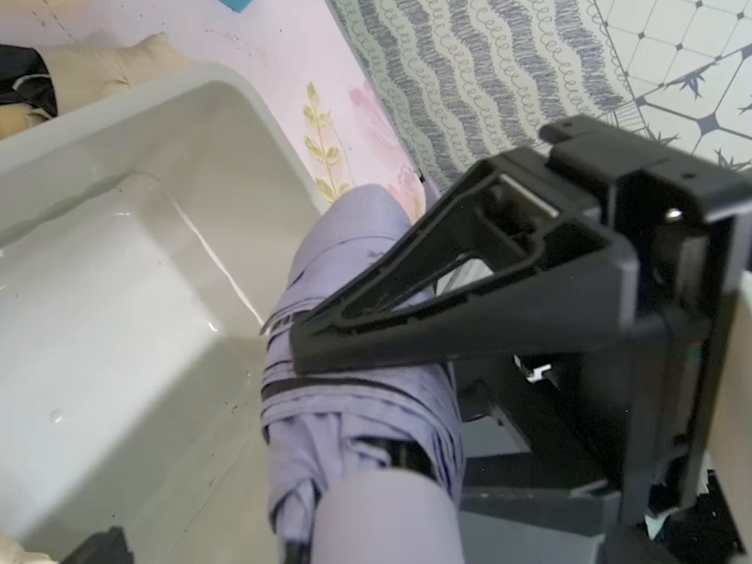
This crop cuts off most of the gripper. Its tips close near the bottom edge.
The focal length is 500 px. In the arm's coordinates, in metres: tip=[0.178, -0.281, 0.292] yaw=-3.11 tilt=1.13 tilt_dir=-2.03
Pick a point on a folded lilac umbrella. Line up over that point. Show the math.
Folded lilac umbrella: pixel (361, 430)
Going straight down, the gripper lands at: (365, 560)
Error right in the image ≈ 0.004 m
Error up in the image ≈ 0.024 m
Image right, in the arm's axes = (cos(yaw), sin(yaw)) = (cos(-3.11), sin(-3.11)) = (-1.000, -0.032)
Image up, in the arm's axes = (-sin(yaw), cos(yaw)) = (0.032, -1.000)
Move = error right · image right + error up · image up = 0.004 · (-1.000, -0.032) + 0.024 · (0.032, -1.000) = (-0.003, -0.024) m
Goal = tip + move = (0.178, -0.281) + (-0.003, -0.024) = (0.175, -0.305) m
Distance to move = √((-0.003)² + (-0.024)²) = 0.024 m
Lined up already (within 0.02 m)? 0.024 ≥ 0.02, so no
